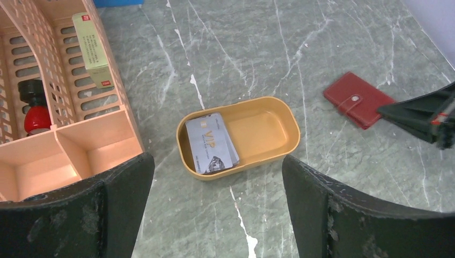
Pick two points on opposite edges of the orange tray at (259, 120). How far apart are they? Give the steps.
Actual size: about 19.2 cm
Opposite edges: (179, 153), (295, 118)
Apparent size = sqrt((295 - 179)^2 + (153 - 118)^2) = 121 px
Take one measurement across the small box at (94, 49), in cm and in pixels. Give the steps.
Actual size: about 3.0 cm
Opposite edges: (82, 53), (102, 47)
Apparent size = sqrt((102 - 82)^2 + (53 - 47)^2) = 21 px
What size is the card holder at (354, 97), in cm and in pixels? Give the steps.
Actual size: about 10.3 cm
Opposite edges: (335, 82), (380, 116)
Apparent size = sqrt((380 - 335)^2 + (116 - 82)^2) = 56 px
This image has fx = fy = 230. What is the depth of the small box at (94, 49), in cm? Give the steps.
Distance from the camera = focal length * actual size / apparent size = 230 * 3.0 / 21 = 32.9 cm
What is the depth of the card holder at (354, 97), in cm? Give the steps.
Distance from the camera = focal length * actual size / apparent size = 230 * 10.3 / 56 = 42.3 cm
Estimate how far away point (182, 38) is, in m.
0.461
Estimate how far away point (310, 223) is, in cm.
9.8
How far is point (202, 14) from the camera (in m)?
0.493
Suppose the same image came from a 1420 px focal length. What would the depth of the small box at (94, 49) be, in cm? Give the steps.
Distance from the camera = focal length * actual size / apparent size = 1420 * 3.0 / 21 = 202.9 cm
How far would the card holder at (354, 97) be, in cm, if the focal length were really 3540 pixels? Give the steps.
Distance from the camera = focal length * actual size / apparent size = 3540 * 10.3 / 56 = 651.1 cm
